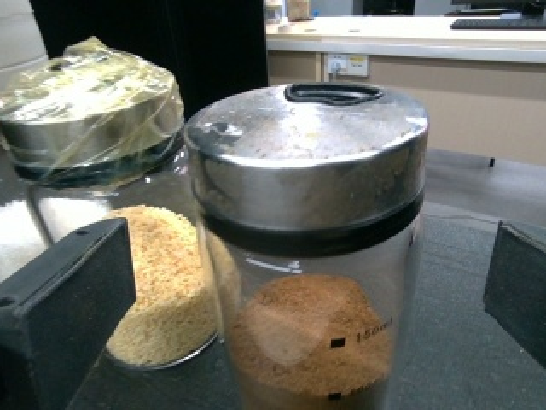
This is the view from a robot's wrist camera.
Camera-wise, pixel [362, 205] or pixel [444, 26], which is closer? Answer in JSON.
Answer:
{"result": "pixel [362, 205]"}
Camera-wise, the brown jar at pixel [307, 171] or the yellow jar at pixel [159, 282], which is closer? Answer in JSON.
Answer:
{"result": "brown jar"}
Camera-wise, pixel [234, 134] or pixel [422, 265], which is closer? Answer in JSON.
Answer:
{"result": "pixel [234, 134]"}
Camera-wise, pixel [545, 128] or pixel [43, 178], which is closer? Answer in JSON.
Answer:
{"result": "pixel [43, 178]"}
